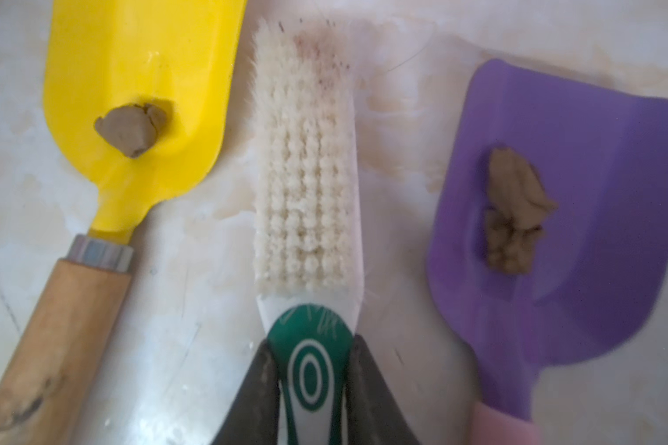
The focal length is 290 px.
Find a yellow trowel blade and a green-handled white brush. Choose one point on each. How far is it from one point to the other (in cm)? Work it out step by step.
Yellow trowel blade: at (149, 1), depth: about 11.1 cm
Green-handled white brush: at (307, 244), depth: about 8.3 cm
Gap in the image plane: about 10.1 cm
Depth gap = 11.1 - 8.3 = 2.8 cm
Distance = sqrt(gap in the image plane^2 + depth gap^2) = sqrt(10.1^2 + 2.8^2) = 10.5 cm
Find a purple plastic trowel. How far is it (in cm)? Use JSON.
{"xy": [614, 147], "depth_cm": 9.4}
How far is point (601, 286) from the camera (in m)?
0.094
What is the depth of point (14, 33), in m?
0.127
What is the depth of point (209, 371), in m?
0.104
